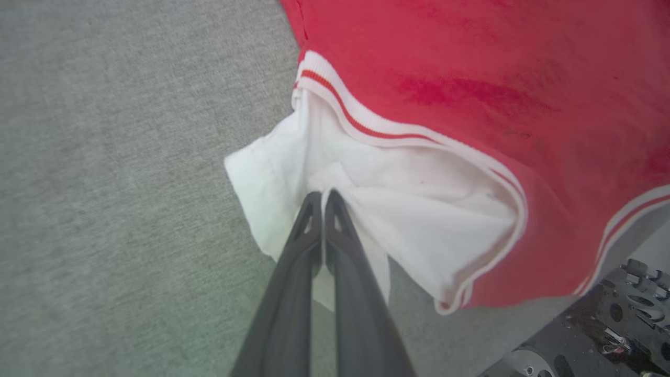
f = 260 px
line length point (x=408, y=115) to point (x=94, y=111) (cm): 14
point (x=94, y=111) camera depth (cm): 11
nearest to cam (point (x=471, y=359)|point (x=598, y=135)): point (x=471, y=359)
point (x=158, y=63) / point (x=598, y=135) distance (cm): 24
